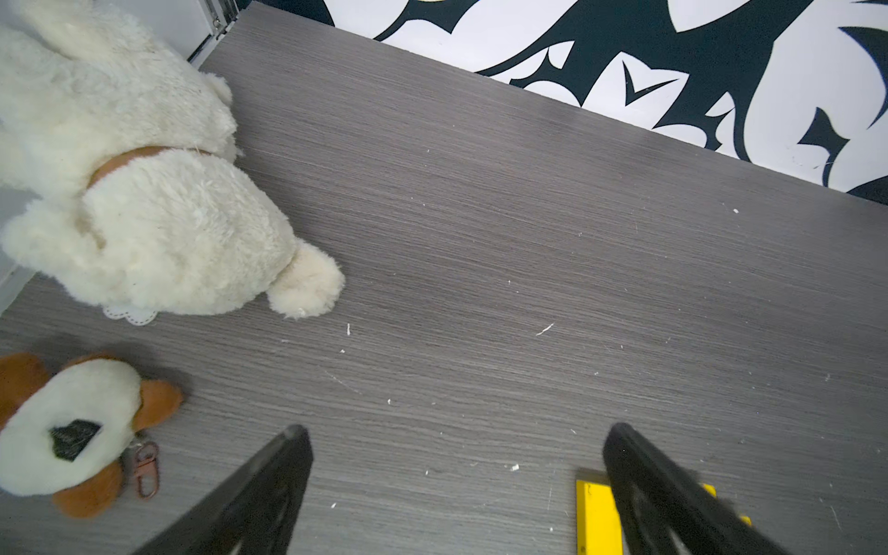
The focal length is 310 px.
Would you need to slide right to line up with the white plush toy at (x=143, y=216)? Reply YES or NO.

NO

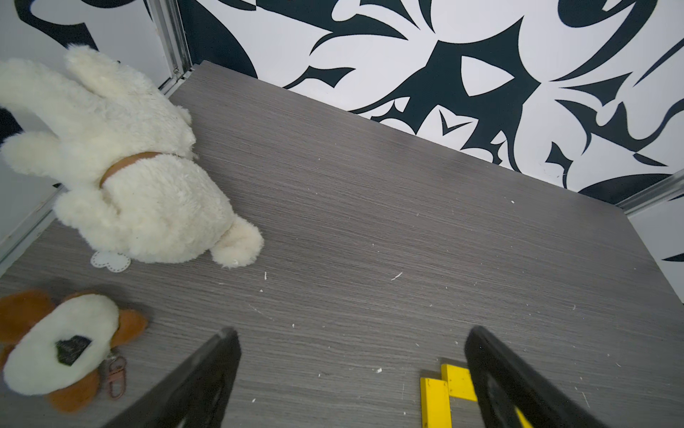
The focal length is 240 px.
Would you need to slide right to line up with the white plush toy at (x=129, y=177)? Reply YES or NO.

NO

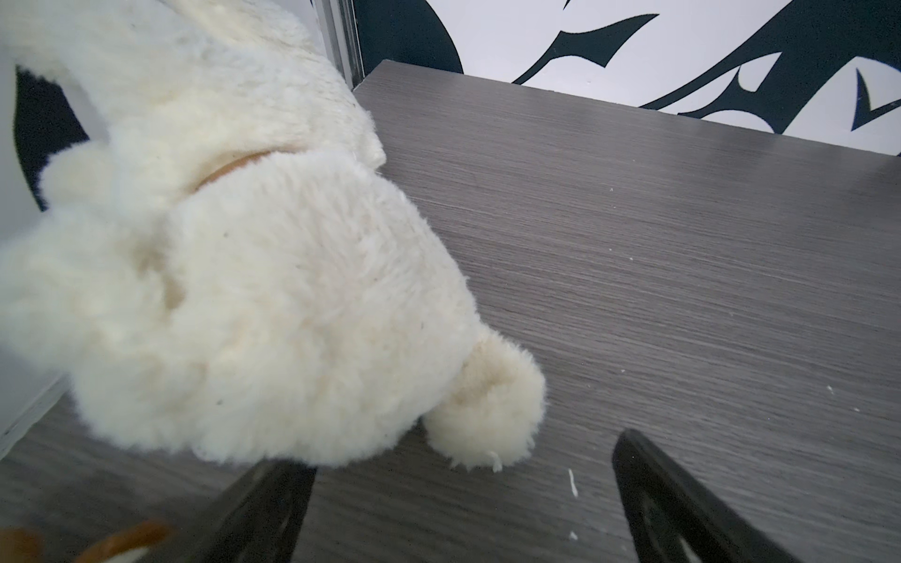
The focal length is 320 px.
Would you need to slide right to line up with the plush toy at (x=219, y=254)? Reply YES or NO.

NO

